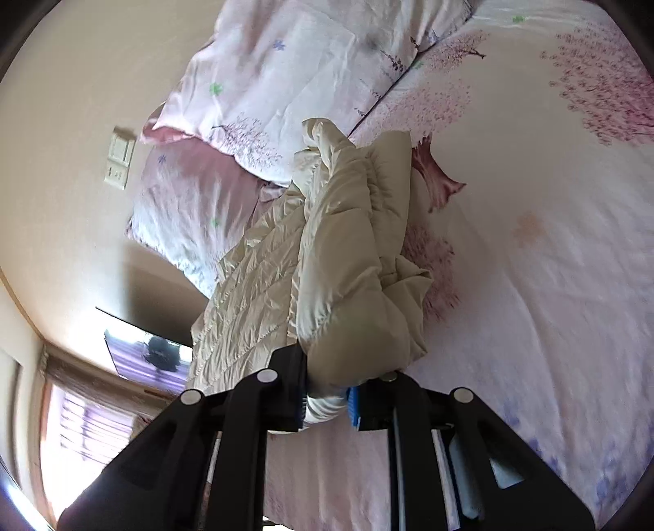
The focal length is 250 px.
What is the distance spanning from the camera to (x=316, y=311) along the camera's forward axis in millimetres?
97

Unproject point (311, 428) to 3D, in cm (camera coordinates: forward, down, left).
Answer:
(16.1, 12.1, 1.0)

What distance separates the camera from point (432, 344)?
0.121m

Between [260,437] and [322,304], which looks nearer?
[260,437]

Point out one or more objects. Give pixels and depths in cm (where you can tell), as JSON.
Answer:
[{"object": "window", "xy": [82, 416]}, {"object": "bed cover", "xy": [531, 245], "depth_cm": 9.3}]

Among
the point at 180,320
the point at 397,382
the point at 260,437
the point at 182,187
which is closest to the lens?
the point at 260,437

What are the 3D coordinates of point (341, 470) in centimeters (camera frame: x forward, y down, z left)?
(12.3, 13.2, -1.1)

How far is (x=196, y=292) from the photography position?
913 millimetres

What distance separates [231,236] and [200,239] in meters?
0.098

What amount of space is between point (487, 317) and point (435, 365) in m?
0.036

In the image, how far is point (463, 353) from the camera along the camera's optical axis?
0.349ft

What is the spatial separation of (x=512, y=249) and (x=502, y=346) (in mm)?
48

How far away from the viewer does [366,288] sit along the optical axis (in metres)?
0.094

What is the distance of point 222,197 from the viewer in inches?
19.15

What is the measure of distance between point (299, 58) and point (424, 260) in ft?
1.054

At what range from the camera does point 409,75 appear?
0.291 m

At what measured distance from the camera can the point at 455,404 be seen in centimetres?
6.3

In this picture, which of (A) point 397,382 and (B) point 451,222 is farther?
(B) point 451,222
